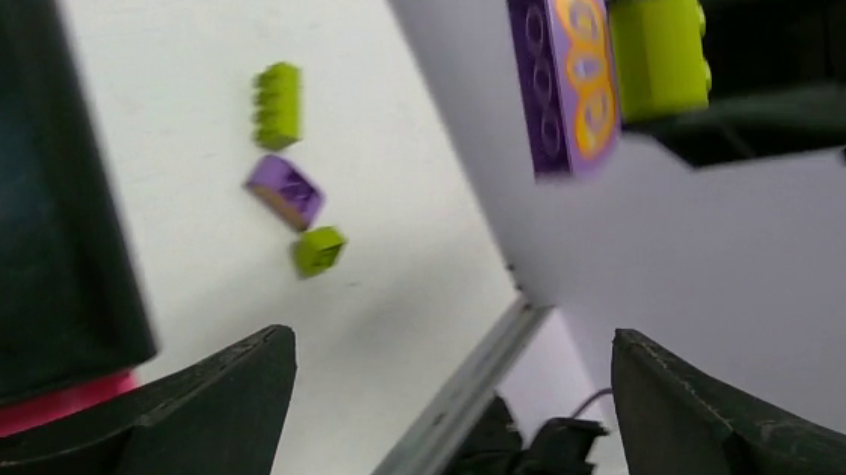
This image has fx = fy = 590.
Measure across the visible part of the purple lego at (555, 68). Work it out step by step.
Actual span ≈ 3.1 cm
Edge pixels: (519, 74), (613, 59)
Apparent span = √((613 - 519)² + (74 - 59)²) = 95 px
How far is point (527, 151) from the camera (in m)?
0.715
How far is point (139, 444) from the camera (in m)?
0.082
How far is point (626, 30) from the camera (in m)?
0.177
